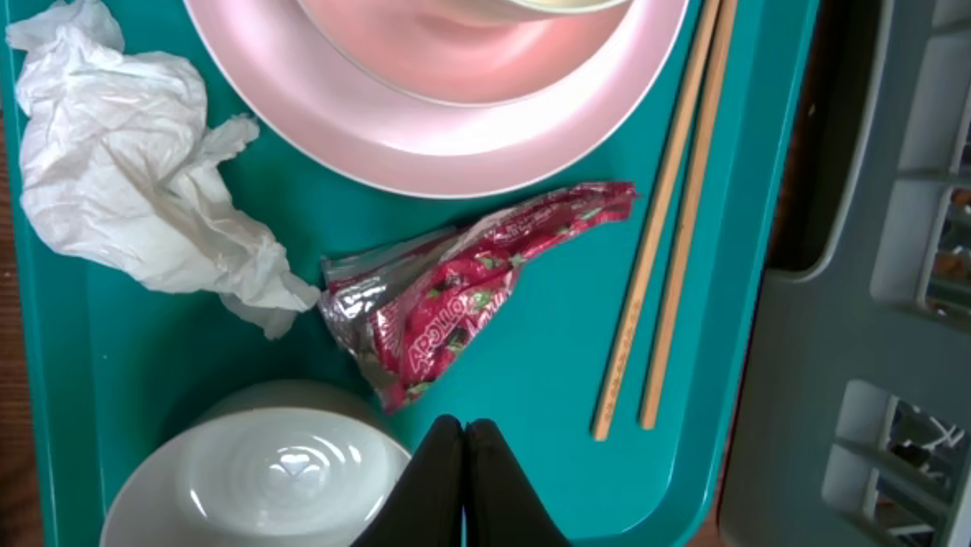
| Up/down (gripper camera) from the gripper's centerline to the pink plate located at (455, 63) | up |
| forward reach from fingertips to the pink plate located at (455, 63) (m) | 0.141 |
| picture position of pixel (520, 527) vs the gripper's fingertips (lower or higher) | lower |
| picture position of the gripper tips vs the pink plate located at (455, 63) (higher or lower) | lower |
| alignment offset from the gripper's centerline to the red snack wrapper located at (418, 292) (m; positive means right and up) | (-0.016, -0.024) |
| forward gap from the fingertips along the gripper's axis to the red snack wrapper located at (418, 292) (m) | 0.093 |
